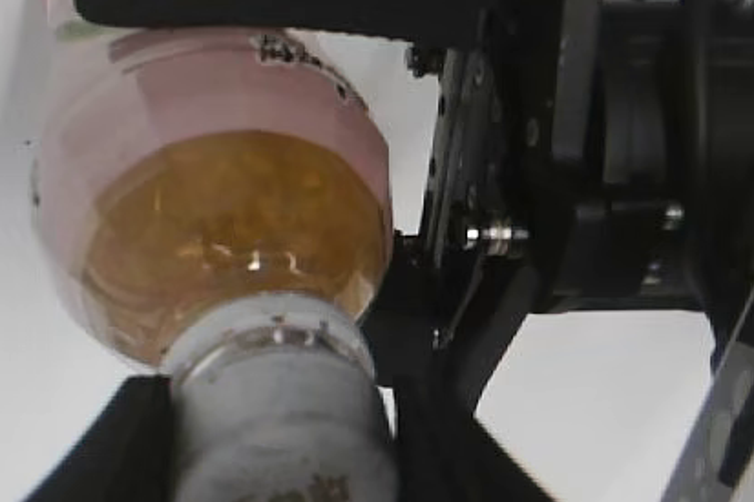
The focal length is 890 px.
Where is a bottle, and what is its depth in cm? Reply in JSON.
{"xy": [214, 205], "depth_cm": 13.1}
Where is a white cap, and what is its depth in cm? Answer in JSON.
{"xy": [287, 481], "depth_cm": 10.5}
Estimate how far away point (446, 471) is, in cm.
9.3
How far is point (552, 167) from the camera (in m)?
0.154
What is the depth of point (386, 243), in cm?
15.4
